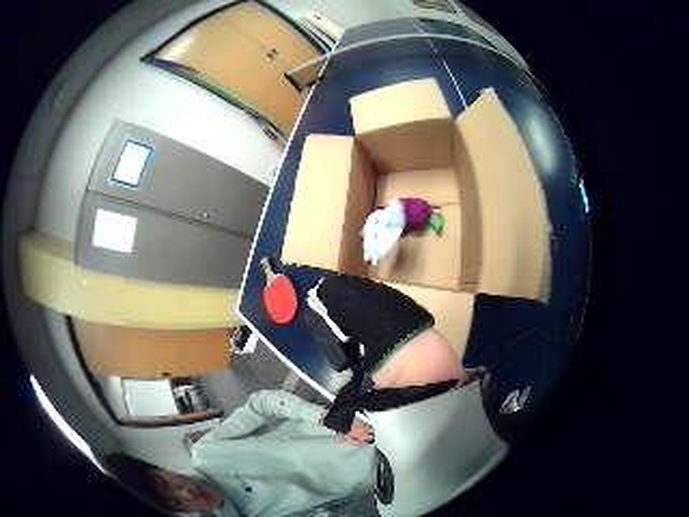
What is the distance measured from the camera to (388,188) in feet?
1.259

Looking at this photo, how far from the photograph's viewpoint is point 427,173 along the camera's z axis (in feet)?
1.065

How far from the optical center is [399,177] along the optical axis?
1.211 feet
